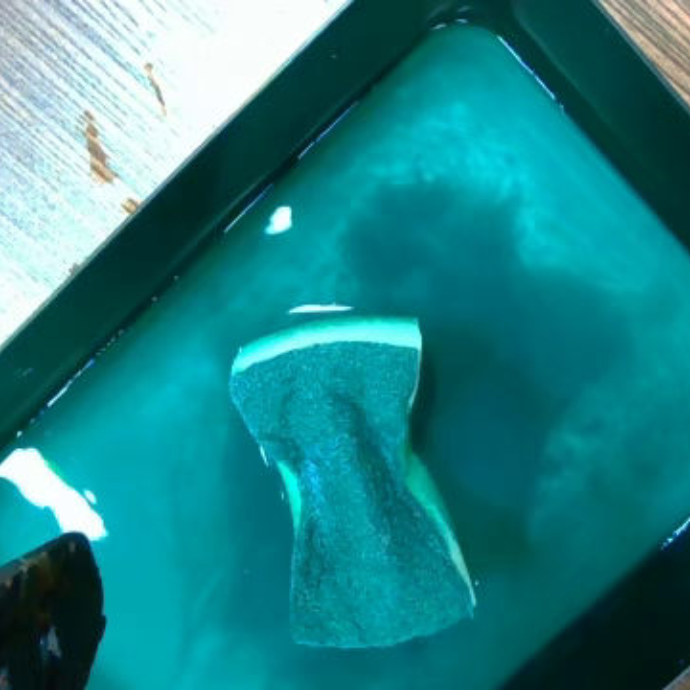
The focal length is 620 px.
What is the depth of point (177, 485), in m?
0.200
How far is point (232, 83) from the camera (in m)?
0.195
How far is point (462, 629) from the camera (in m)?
0.205
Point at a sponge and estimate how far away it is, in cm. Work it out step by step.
Location: (357, 482)
Endpoints: (317, 321), (383, 646)
Apparent span = sqrt((383 - 317)**2 + (646 - 321)**2) = 332 px
Actual span ~ 9.5 cm
Depth = focal length * actual span / apparent span = 620 * 9.5 / 332 = 17.7 cm
